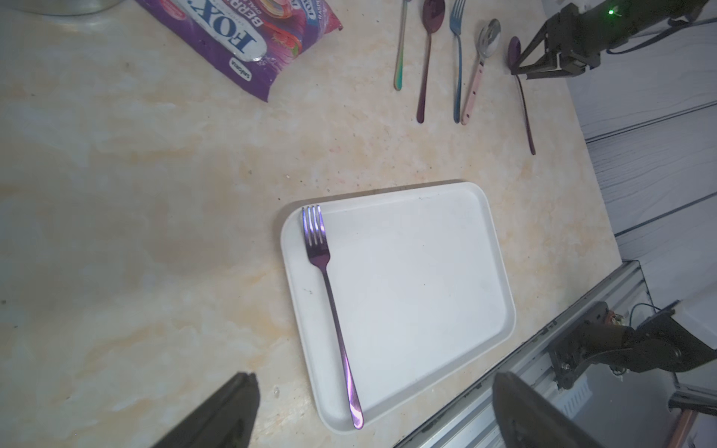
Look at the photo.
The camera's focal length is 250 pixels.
Prompt: How much reach is still needed along the approach axis to get level with the white tray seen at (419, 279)?
Response: 19.5 cm

Prompt: What's the distance from the claw tips to the purple candy bag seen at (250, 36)?
Response: 28.7 cm

Prompt: Is my end effector aligned on the purple fork inside 3 cm? (yes/no)
Response: No

Prompt: How much distance separates the camera from the purple fork?
Response: 25.9 cm

Prompt: What lateral offset do the fingertips have to make up to be aligned with the white tray?
Response: Right by 7.0 cm

